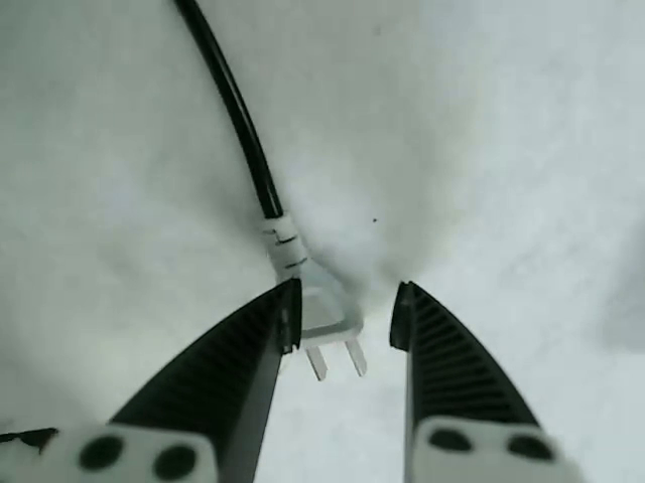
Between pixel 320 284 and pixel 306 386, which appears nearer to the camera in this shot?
pixel 320 284

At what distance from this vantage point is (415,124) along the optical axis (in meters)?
0.10

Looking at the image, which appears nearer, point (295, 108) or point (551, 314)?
point (295, 108)

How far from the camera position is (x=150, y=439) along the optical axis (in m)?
0.07

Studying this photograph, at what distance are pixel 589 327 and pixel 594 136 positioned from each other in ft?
0.18

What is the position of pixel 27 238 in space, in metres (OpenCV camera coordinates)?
(-0.086, -0.001, 0.129)

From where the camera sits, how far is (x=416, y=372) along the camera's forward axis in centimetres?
9.4

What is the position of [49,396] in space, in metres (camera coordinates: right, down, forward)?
(-0.101, 0.055, 0.162)

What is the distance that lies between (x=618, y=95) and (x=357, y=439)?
0.13 m

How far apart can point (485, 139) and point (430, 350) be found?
0.164ft

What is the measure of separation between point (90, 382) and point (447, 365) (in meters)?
0.13

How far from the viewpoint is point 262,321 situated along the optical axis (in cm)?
11.1

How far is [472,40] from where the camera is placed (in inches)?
3.76

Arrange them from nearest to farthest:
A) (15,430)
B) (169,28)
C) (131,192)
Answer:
(169,28) → (131,192) → (15,430)

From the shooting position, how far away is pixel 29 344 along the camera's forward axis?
150 millimetres

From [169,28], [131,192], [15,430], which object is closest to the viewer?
[169,28]

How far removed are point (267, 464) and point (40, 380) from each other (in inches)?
3.37

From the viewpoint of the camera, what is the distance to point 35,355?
152 mm

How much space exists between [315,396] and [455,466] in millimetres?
86

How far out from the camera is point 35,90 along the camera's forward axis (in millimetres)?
108

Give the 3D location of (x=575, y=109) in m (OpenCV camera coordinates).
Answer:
(0.054, -0.029, 0.101)

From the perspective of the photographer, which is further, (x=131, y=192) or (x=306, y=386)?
(x=306, y=386)

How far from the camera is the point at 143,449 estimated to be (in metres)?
0.07
